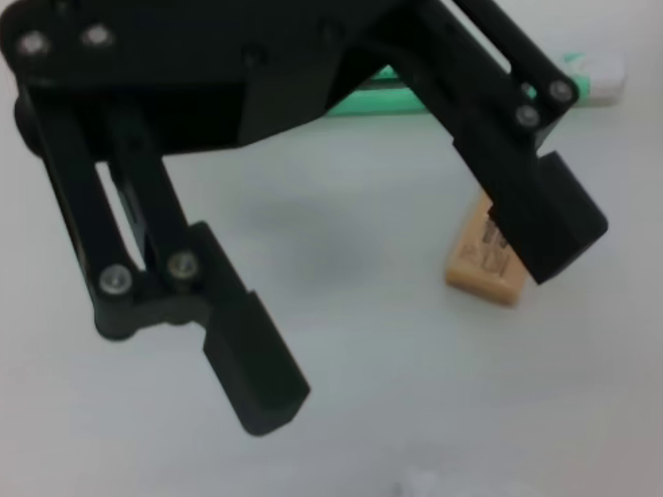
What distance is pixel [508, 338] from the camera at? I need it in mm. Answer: Its depth is about 235 mm.
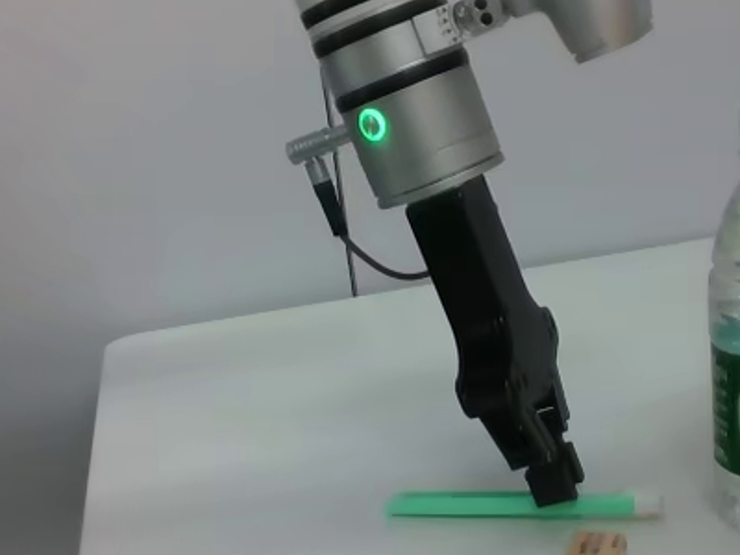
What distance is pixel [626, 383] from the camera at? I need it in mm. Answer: Its depth is about 651 mm.
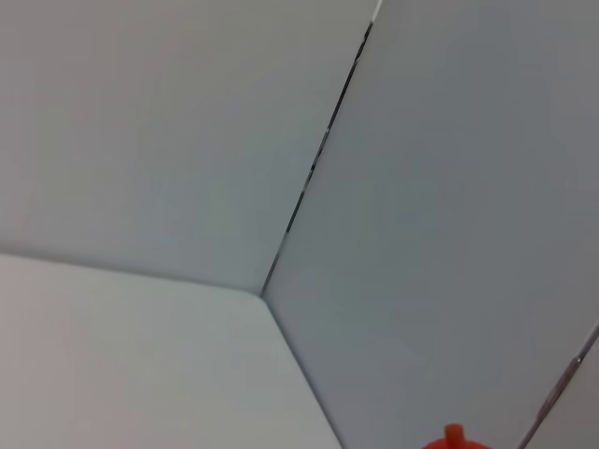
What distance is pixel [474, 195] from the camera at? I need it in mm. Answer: Its depth is about 438 mm.
